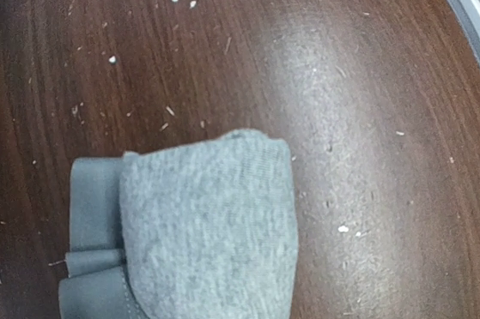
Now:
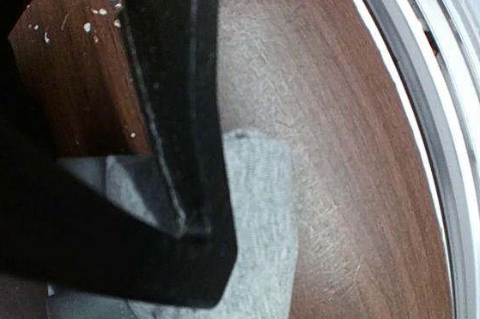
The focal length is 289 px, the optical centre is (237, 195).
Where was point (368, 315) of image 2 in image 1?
[470, 268]
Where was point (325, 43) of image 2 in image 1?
[441, 43]
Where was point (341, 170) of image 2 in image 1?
[456, 135]
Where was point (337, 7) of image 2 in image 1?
[446, 20]
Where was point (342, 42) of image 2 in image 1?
[452, 45]
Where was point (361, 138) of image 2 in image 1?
[468, 116]
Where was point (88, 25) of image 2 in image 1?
out of view
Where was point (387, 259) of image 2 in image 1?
out of view
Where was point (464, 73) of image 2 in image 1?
out of view
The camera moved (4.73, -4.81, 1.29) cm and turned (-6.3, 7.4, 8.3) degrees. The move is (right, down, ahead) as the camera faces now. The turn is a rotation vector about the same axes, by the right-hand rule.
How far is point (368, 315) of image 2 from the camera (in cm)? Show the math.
In image 1: (470, 268)
Lens distortion: too large to triangulate
Depth ≈ 11.8 cm
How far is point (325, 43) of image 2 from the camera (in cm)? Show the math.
In image 1: (441, 43)
Lens distortion: too large to triangulate
Depth ≈ 10.8 cm
